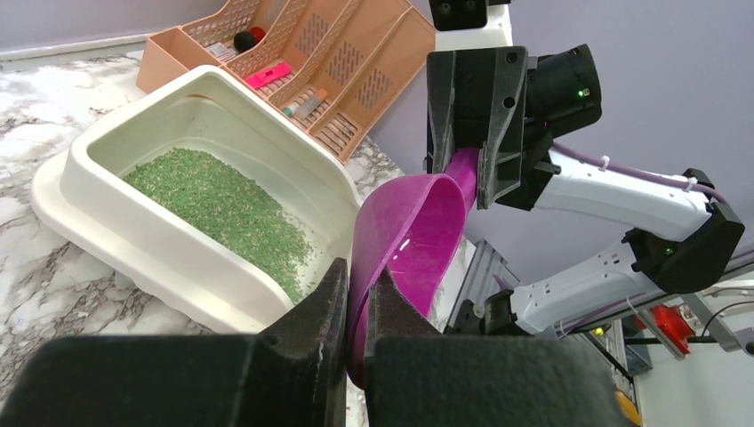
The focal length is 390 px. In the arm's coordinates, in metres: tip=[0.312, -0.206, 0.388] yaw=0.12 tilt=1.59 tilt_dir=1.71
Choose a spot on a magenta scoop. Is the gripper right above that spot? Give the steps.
Magenta scoop: at (412, 215)
Going straight down, the gripper lands at: (361, 266)
Gap right in the image ≈ 0.004 m
Gap up in the image ≈ 0.009 m
Image right, in the arm's axes = (cos(yaw), sin(yaw)) = (cos(0.12), sin(0.12)) = (0.993, 0.120)
Image up, in the arm's axes = (-sin(yaw), cos(yaw)) = (-0.120, 0.993)
Move = gap right × image right + gap up × image up = 0.004 × (0.993, 0.120) + 0.009 × (-0.120, 0.993) = (0.003, 0.009) m
Target = tip + move = (0.312, -0.206) + (0.003, 0.009) = (0.315, -0.197) m
Distance to move = √(0.003² + 0.009²) = 0.009 m
Lined up (within 0.02 m)? 0.009 < 0.02, so yes
